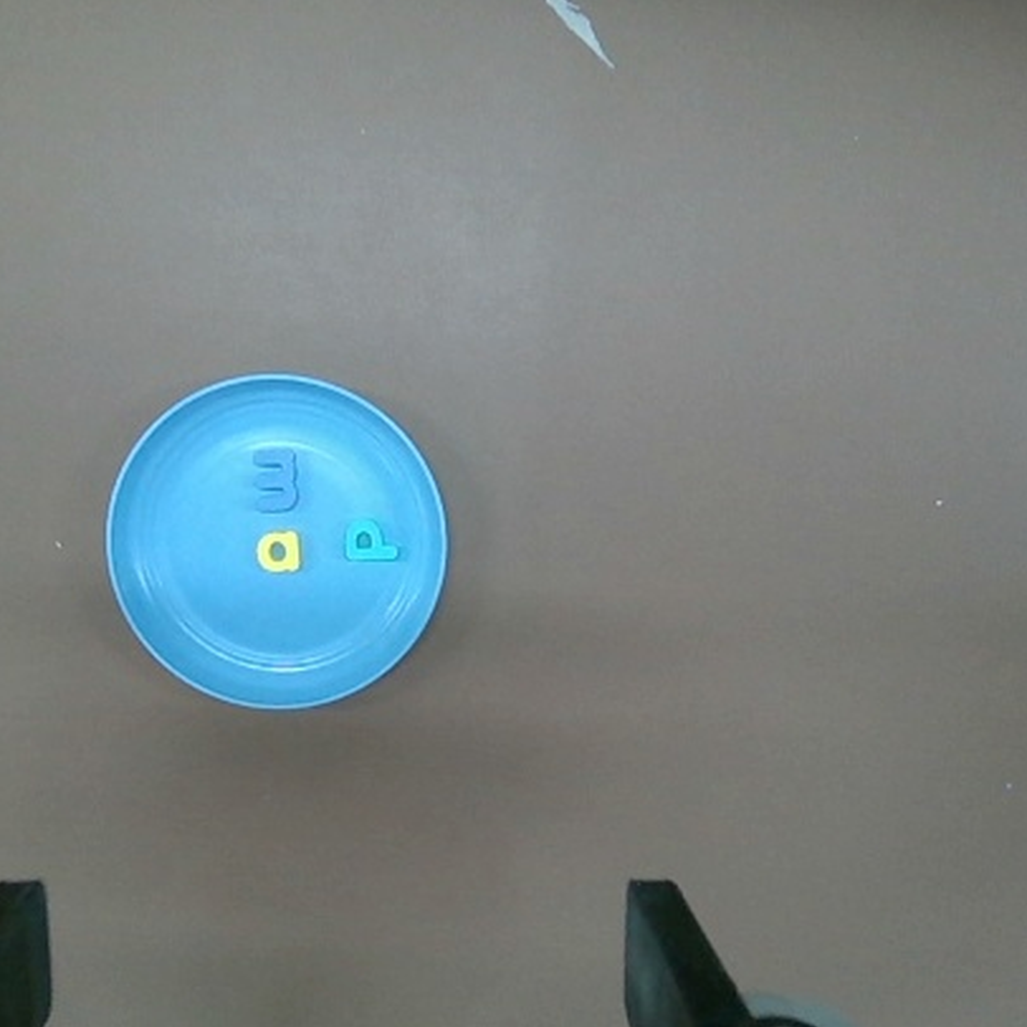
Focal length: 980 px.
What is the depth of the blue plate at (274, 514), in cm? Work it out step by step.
Physical size ≈ 19.8 cm
Opposite edges: (107, 541), (446, 541)
Size in the image = 446 - 107 = 339 px
Distance = focal length · physical size / size in the image = 980 · 19.8 / 339 = 57.2 cm
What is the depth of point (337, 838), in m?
0.62
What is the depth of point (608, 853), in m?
0.63
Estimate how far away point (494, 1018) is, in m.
0.64
